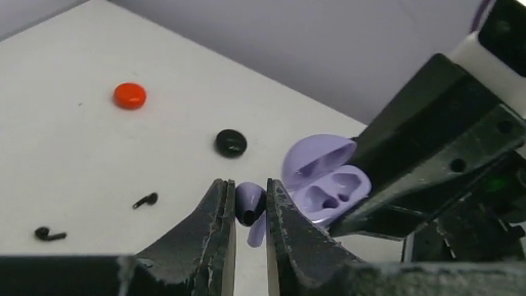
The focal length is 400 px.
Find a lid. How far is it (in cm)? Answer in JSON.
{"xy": [319, 153], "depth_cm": 19.7}
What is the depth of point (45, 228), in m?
0.437
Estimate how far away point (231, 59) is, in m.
0.828
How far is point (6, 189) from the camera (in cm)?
46.4
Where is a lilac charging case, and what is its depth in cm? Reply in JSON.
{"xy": [324, 187], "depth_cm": 20.2}
